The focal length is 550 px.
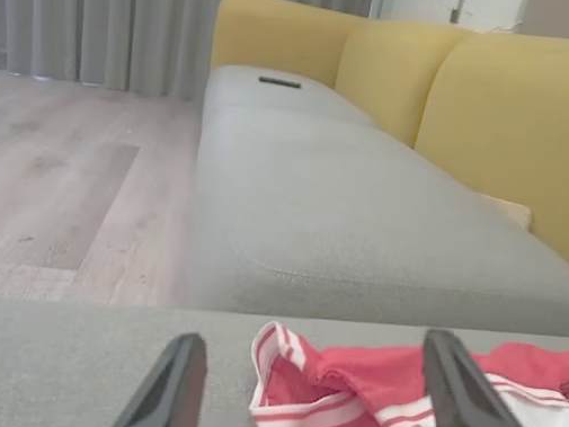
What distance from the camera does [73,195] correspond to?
1.719 m

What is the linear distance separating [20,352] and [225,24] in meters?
2.704

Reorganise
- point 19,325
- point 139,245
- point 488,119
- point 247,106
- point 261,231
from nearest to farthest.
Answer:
point 19,325
point 261,231
point 488,119
point 139,245
point 247,106

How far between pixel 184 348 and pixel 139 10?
379.7cm

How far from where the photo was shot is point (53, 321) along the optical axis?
1.303ft

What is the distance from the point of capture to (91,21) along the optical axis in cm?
356.7

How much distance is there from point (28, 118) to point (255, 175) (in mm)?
1959

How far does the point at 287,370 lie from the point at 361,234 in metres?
0.430

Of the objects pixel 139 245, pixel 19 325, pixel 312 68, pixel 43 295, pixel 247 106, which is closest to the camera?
pixel 19 325

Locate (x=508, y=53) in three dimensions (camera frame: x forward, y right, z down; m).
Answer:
(1.323, 0.522, -0.370)

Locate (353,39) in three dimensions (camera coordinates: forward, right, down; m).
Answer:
(2.720, 0.325, -0.804)

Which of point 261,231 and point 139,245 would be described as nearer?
point 261,231

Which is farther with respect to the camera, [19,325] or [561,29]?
[561,29]

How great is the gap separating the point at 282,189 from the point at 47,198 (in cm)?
104.1

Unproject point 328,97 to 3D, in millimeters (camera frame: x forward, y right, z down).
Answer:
(2129, 165, -424)

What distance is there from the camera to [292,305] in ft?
2.057

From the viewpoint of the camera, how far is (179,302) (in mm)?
1194

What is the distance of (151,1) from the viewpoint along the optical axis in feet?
11.734

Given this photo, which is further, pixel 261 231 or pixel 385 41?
pixel 385 41

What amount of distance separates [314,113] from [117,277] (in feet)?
2.467

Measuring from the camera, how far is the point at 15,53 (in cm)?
356.7

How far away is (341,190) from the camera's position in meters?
0.886

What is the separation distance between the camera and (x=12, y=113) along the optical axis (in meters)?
2.596
